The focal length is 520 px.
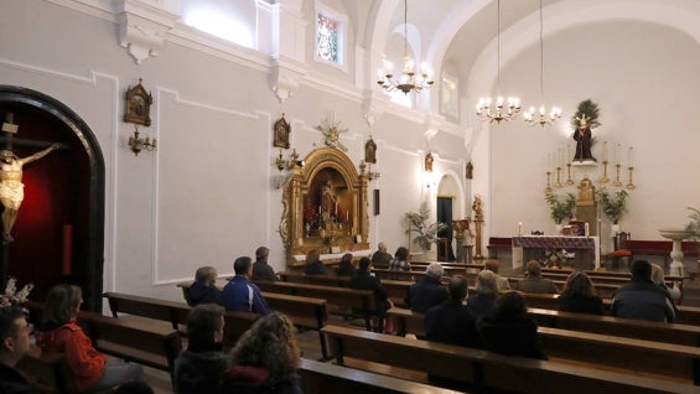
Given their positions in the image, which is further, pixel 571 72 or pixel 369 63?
pixel 571 72

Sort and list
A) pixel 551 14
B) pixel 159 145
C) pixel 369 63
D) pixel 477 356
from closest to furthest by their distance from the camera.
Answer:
pixel 477 356 → pixel 159 145 → pixel 369 63 → pixel 551 14

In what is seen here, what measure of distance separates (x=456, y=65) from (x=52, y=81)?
11335 millimetres

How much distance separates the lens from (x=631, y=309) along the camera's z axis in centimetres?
428

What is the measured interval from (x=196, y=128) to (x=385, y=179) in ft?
17.2

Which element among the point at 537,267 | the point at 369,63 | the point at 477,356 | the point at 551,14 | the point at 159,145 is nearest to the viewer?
the point at 477,356

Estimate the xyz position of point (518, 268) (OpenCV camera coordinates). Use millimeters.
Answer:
(4163, 1757, 12716)

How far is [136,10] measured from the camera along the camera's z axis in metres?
7.05

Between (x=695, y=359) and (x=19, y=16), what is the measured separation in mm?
7328

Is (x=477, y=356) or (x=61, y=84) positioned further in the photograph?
(x=61, y=84)

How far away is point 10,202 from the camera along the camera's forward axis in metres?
5.97

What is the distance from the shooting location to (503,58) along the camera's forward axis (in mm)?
15140

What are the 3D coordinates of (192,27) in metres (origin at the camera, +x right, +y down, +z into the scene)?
(-2.35, -2.54, 7.95)

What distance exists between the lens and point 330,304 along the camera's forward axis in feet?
20.0

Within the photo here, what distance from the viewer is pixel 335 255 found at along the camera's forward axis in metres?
10.4

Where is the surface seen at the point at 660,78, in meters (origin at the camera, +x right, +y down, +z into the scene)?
(8.33, -3.17, 13.66)

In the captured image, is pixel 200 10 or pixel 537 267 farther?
pixel 200 10

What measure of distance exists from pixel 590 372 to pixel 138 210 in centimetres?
613

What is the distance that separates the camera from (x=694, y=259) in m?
12.3

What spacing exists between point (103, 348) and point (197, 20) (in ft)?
18.4

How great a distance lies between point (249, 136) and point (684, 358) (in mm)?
7163

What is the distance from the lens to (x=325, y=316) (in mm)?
4896

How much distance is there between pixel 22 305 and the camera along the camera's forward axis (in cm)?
538
